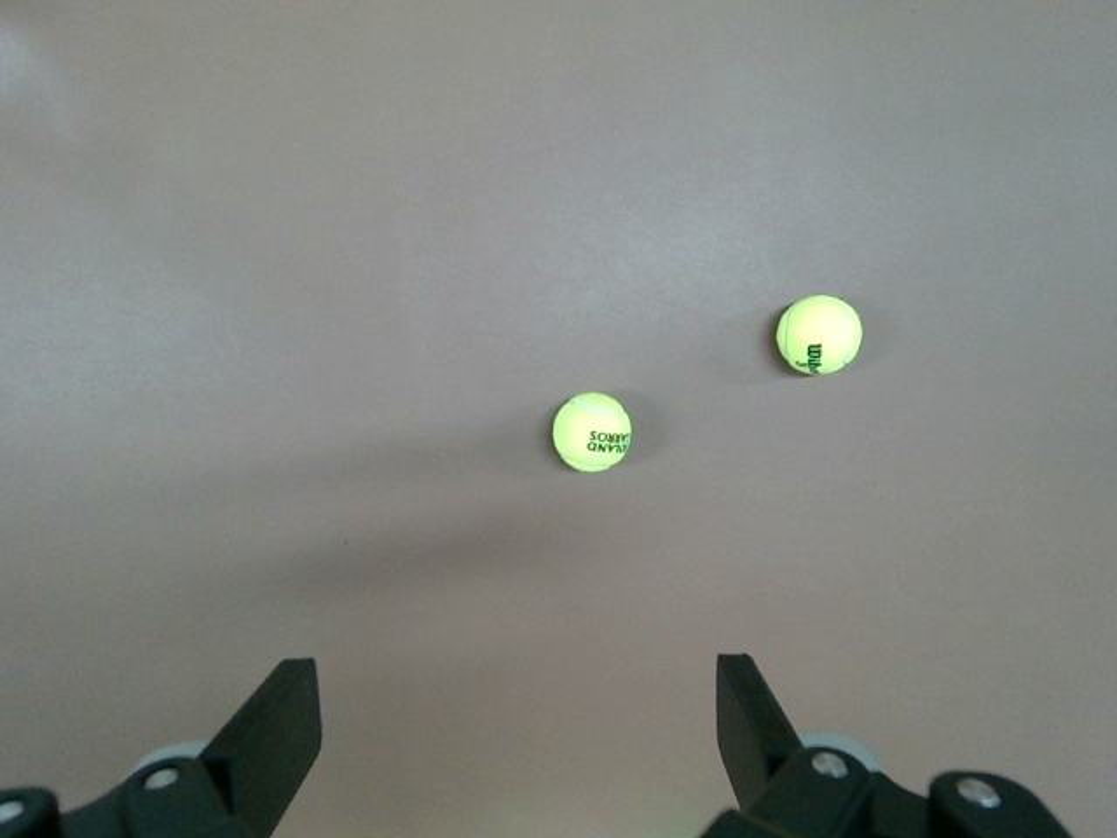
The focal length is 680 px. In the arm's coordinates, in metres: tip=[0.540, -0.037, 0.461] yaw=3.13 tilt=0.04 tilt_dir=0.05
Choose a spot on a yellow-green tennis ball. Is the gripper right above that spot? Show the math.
Yellow-green tennis ball: at (590, 435)
Going straight down, the gripper lands at: (565, 434)
Error right in the picture ≈ 0.022 m
Error up in the picture ≈ 0.000 m
Picture right, in the arm's axes = (cos(yaw), sin(yaw)) = (cos(3.13), sin(3.13)) = (-1.000, 0.012)
Picture up, in the arm's axes = (-sin(yaw), cos(yaw)) = (-0.012, -1.000)
Move = error right * picture right + error up * picture up = 0.022 * (-1.000, 0.012) + 0.000 * (-0.012, -1.000) = (-0.022, 0.000) m
Target = tip + move = (0.540, -0.037) + (-0.022, 0.000) = (0.518, -0.037) m
Length of the move = sqrt((-0.022)^2 + 0.000^2) = 0.022 m
Lined up (within 0.02 m)? 0.022 >= 0.02, so no
